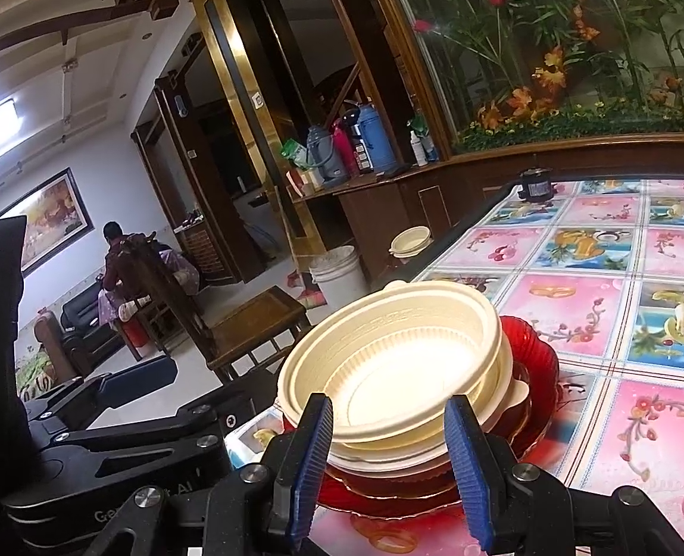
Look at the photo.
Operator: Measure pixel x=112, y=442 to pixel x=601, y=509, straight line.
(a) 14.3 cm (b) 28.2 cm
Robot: (a) 14.3 cm
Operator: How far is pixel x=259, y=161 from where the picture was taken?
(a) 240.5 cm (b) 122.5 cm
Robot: (a) 240.5 cm
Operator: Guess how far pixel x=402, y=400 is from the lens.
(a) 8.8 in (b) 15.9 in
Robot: (a) 8.8 in
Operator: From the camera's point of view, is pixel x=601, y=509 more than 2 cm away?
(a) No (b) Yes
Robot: (b) Yes
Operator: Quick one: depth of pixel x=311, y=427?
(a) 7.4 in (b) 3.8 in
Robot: (b) 3.8 in
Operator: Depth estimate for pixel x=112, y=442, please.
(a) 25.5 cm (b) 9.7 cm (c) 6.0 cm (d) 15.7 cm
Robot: (b) 9.7 cm
